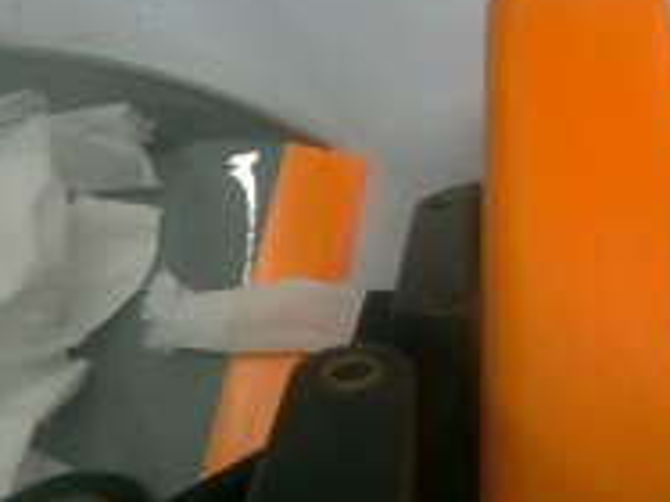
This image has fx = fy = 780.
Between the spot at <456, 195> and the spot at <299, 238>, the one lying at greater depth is the spot at <299, 238>.
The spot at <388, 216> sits one hundred sixty millimetres from the camera.
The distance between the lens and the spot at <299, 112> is one hundred seventy-four millimetres.
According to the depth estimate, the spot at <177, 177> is one hundred seventy-two millimetres from the camera.
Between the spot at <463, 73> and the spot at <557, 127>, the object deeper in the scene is the spot at <463, 73>.
